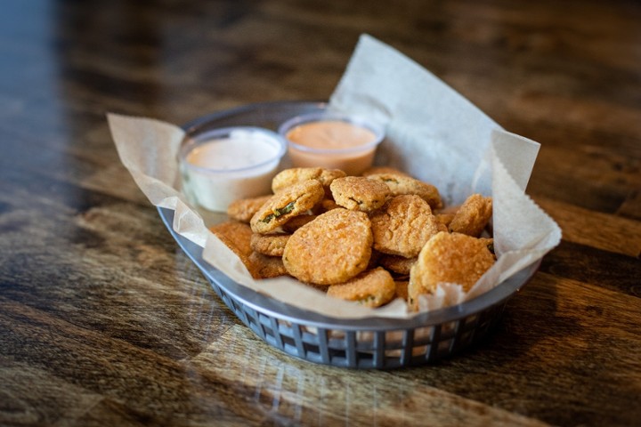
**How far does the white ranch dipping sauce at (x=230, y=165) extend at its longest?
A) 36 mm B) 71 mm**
B

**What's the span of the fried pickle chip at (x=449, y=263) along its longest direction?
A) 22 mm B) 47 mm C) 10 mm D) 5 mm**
B

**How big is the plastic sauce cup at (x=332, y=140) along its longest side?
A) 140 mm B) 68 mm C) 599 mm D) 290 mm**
B

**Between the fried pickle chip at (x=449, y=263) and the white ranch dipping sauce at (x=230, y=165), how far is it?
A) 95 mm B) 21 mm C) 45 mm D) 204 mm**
D

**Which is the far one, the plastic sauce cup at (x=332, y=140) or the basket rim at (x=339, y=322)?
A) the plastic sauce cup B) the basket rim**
A

